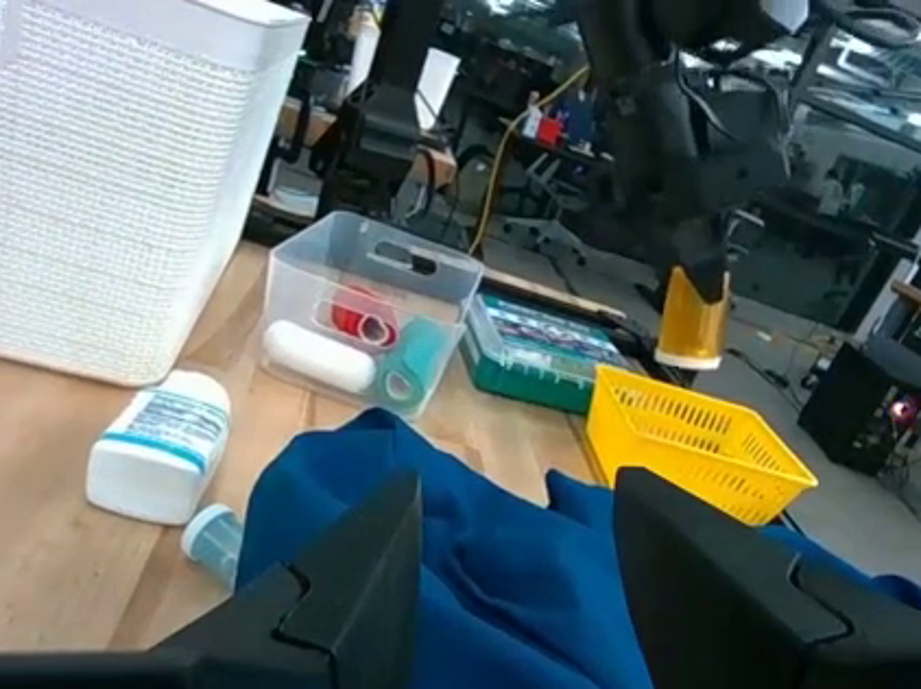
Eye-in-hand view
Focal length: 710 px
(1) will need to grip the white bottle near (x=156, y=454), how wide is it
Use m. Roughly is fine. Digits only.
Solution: 0.05
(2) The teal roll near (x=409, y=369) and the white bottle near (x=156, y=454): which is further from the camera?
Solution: teal roll
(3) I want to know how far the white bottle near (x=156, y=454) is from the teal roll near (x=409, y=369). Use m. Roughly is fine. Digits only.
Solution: 0.20
